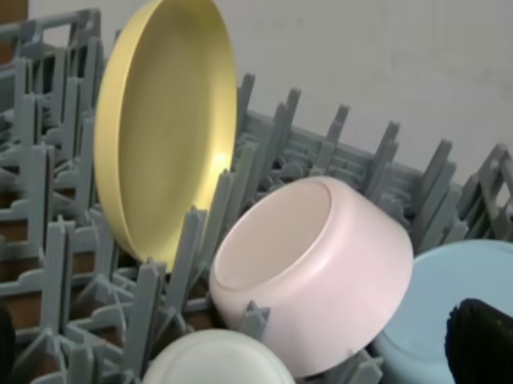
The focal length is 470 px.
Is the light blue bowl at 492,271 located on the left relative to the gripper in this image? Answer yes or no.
No.
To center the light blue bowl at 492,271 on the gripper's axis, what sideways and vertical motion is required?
Right 13.9 centimeters, down 8.5 centimeters.
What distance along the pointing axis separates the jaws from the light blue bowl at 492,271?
12.1 centimeters.
